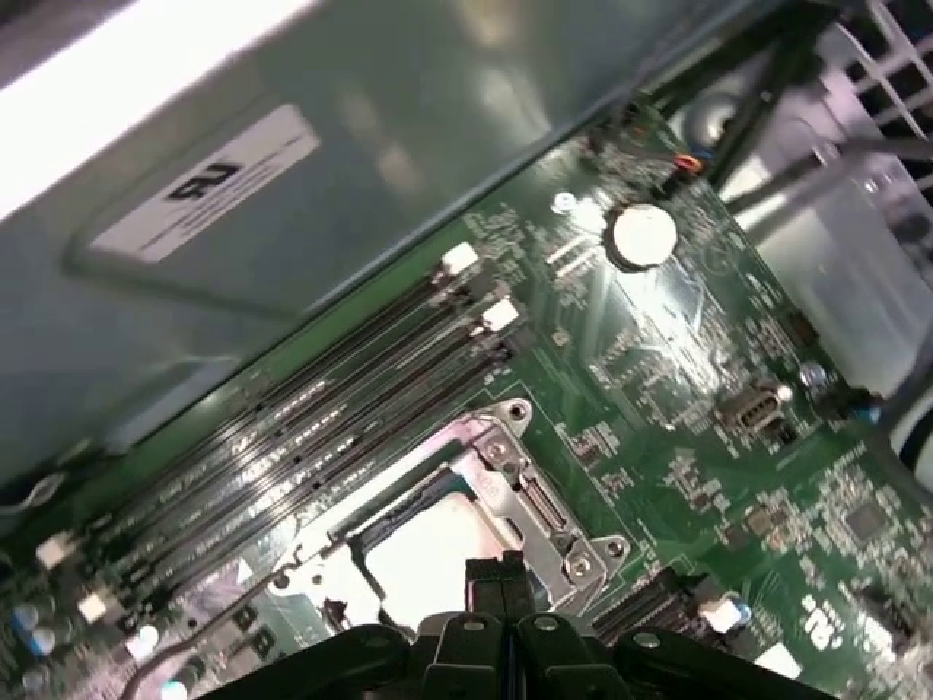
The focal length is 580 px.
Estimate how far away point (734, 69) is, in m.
0.206
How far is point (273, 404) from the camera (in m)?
0.184
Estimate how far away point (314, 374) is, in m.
0.184
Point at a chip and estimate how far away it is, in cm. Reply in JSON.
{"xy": [866, 521], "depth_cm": 19.4}
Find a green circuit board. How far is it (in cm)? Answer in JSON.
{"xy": [802, 516], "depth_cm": 19.3}
